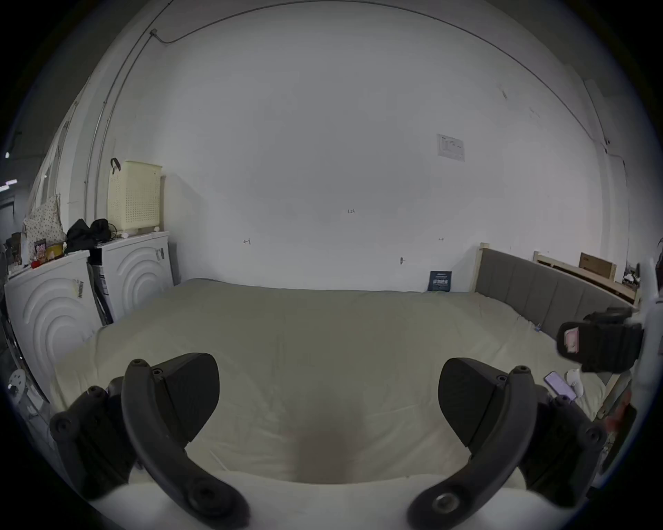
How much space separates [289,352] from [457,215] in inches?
49.66

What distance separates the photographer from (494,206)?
107.3cm

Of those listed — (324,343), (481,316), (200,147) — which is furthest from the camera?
(200,147)

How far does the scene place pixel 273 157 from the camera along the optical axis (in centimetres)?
104.4

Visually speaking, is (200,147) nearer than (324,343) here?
No

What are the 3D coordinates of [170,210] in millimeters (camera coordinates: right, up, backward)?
(-1213, 418, -1106)

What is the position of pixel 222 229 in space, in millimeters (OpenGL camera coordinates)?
(-720, 236, -1146)

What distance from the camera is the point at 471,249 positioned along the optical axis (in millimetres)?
1153

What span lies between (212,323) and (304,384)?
1.526 feet

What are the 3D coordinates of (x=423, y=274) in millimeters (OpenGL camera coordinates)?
(604, -59, -1207)

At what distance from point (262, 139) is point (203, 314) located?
1056 mm

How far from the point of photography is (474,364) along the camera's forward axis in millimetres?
63

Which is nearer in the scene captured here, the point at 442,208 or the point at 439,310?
the point at 439,310

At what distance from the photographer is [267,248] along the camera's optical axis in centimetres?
117.3

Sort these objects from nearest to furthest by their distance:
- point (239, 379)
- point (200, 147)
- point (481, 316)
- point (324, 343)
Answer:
point (239, 379), point (324, 343), point (481, 316), point (200, 147)

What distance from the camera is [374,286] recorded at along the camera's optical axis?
122.2 cm

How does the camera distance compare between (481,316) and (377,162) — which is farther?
(377,162)

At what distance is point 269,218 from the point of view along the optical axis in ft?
3.710

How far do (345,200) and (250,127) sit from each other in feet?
2.626

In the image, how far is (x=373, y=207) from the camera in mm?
1115

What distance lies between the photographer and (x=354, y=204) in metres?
1.111

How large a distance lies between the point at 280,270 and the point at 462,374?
1.199 m

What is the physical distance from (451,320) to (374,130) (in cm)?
113.9
